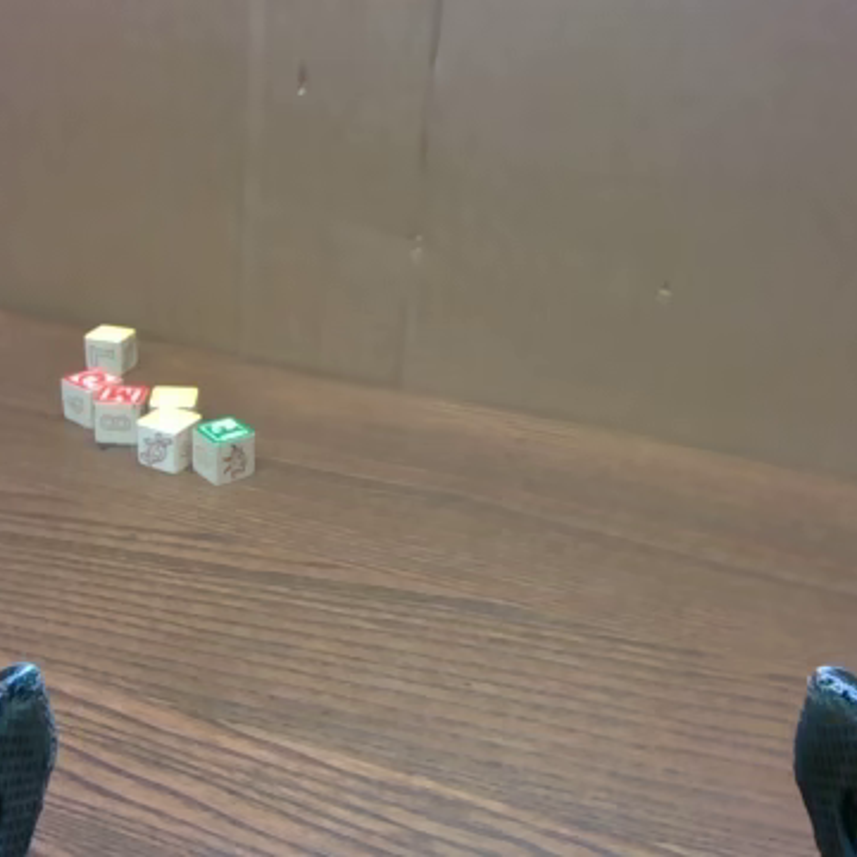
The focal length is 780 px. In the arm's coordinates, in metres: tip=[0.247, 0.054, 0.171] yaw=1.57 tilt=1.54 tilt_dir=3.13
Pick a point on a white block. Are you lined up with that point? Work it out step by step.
White block: pixel (222, 436)
Going straight down, the gripper lands: below the image
Offset right in the image ≈ -0.106 m
Offset up in the image ≈ 0.355 m
Image right, in the arm's axes = (cos(yaw), sin(yaw)) = (cos(1.57), sin(1.57)) = (0.001, 1.000)
Image up, in the arm's axes = (-sin(yaw), cos(yaw)) = (-1.000, 0.001)
Move = offset right * image right + offset up * image up = -0.106 * (0.001, 1.000) + 0.355 * (-1.000, 0.001) = (-0.355, -0.106) m
New position = tip + move = (0.247, 0.054) + (-0.355, -0.106) = (-0.108, -0.052) m
Length of the move = sqrt((-0.355)^2 + (-0.106)^2) = 0.370 m
Lined up (within 0.02 m)? 0.370 >= 0.02, so no
